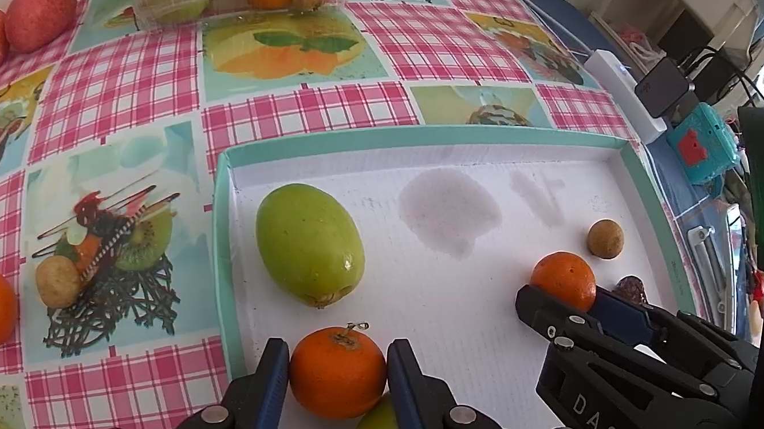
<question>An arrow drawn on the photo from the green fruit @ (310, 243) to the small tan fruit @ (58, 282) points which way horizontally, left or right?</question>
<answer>Left</answer>
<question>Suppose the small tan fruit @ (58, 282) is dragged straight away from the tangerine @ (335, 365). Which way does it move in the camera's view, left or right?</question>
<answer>Left</answer>
